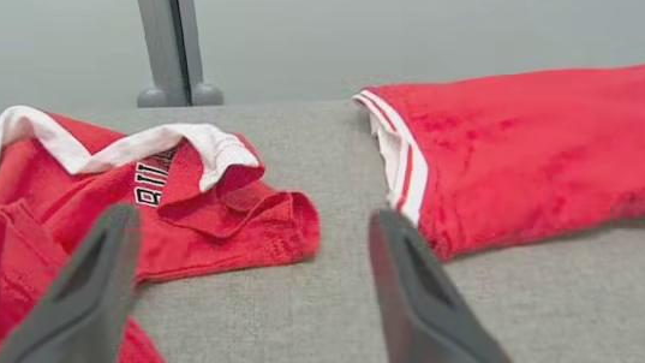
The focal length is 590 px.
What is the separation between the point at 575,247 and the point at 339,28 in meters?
0.457

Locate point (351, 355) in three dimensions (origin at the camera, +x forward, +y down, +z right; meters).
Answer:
(0.247, 0.072, 0.011)

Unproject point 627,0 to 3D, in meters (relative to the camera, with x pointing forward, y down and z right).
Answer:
(0.690, -0.201, 0.336)

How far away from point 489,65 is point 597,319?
509mm

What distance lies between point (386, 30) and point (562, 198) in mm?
437

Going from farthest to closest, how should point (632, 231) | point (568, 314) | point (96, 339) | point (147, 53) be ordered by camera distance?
point (147, 53)
point (632, 231)
point (568, 314)
point (96, 339)

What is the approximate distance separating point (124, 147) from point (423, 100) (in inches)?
7.77

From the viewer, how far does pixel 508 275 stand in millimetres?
287

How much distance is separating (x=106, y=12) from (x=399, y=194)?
0.500 meters

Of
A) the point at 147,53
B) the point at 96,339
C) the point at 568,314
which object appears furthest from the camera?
the point at 147,53

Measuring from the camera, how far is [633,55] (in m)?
0.727

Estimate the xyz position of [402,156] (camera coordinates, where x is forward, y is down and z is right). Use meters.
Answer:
(0.343, -0.015, 0.045)

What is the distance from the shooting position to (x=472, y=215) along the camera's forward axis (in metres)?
0.296

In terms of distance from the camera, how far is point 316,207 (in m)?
0.327

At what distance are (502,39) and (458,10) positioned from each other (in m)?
0.066

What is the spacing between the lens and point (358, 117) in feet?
1.406

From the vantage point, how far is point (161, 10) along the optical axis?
26.53 inches

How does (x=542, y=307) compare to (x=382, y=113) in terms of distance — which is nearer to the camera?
(x=542, y=307)

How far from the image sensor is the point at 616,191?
0.309 m

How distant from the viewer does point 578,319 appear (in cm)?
26.8

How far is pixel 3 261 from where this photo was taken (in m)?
0.227

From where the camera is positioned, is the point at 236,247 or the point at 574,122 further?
the point at 574,122

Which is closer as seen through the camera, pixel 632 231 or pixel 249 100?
pixel 632 231
